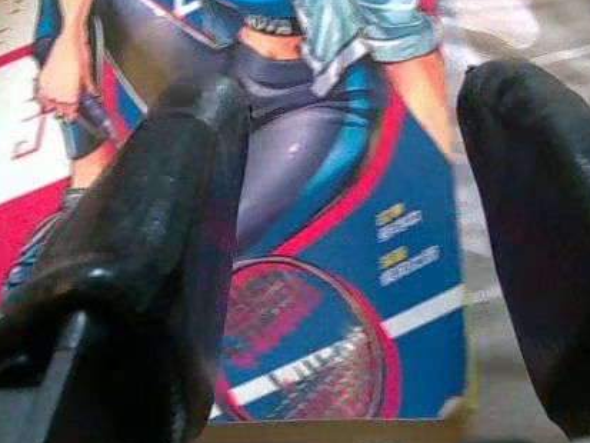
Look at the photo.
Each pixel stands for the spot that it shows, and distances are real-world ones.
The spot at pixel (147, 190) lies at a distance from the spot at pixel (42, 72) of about 0.13 meters.
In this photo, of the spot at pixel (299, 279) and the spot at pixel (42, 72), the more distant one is the spot at pixel (42, 72).
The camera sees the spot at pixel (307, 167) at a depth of 0.15 meters.
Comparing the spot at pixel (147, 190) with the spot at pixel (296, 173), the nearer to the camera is the spot at pixel (147, 190).
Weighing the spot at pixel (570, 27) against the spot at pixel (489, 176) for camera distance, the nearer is the spot at pixel (489, 176).
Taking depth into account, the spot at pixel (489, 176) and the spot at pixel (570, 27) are 0.08 meters apart.
